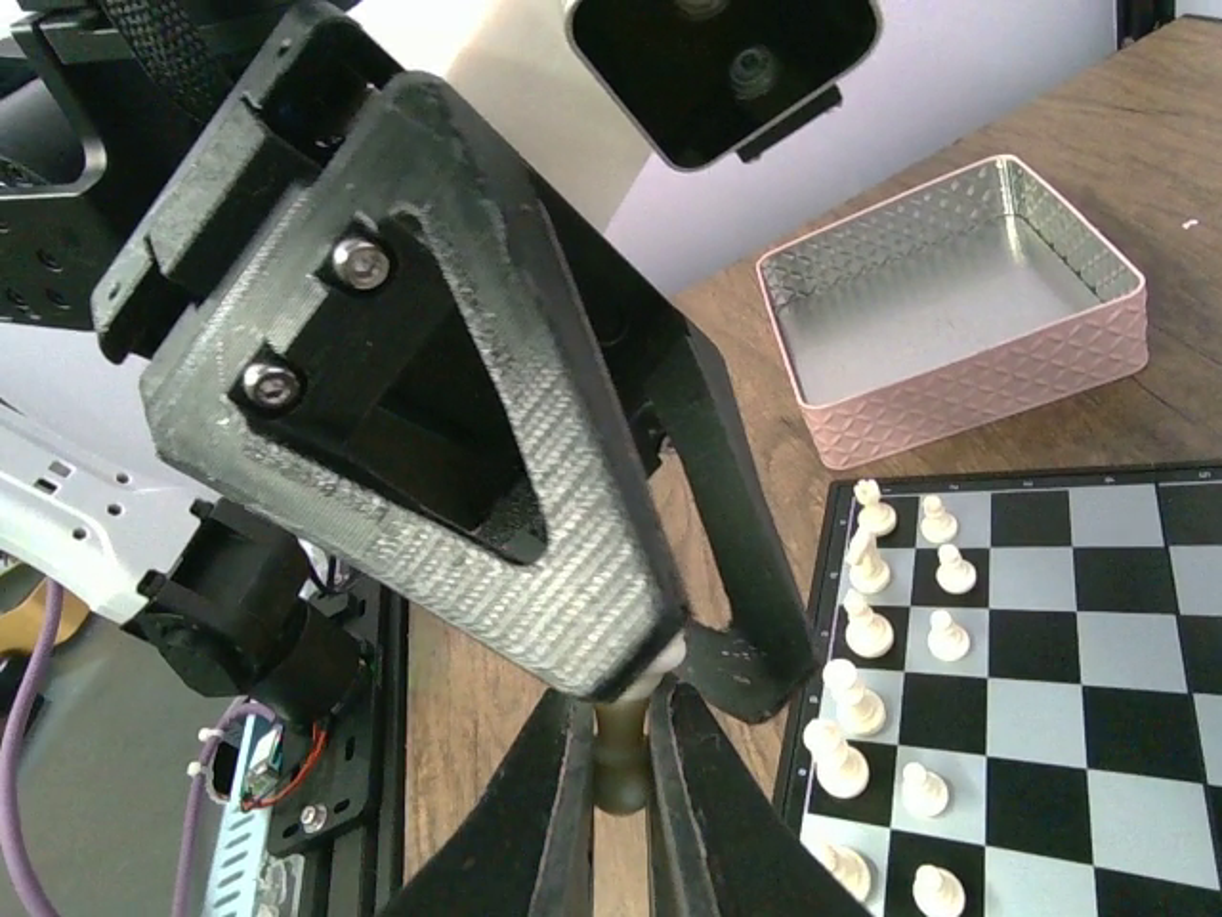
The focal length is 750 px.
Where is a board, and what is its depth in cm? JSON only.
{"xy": [1072, 734], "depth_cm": 26.6}
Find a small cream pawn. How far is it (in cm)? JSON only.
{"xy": [957, 574], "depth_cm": 32.1}
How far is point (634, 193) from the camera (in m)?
0.637
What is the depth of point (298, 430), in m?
0.103
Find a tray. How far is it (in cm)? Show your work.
Position in the image: (965, 304)
Opposite edges: (786, 360), (1114, 247)
Apparent size = sqrt((1114 - 786)^2 + (360 - 247)^2) = 347 px
Real size: about 19.3 cm
Depth = focal length * real size / apparent size = 750 * 19.3 / 347 = 41.7 cm
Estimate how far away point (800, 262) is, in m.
0.519
